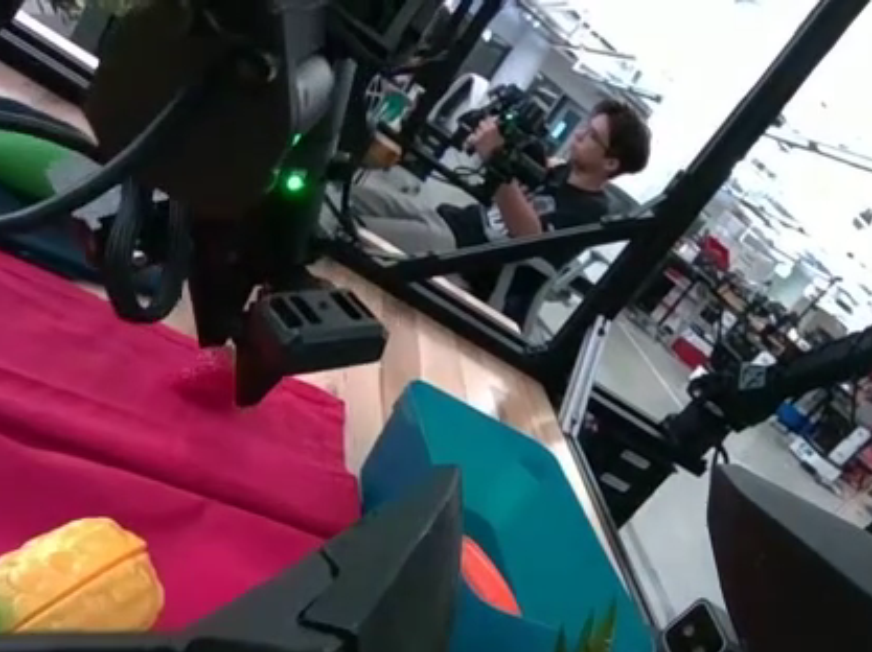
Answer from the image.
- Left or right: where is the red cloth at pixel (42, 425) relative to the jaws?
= left
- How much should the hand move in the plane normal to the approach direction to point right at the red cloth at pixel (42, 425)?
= 224mm left, 61mm down
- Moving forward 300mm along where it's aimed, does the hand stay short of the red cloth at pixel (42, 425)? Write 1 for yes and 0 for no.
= 0
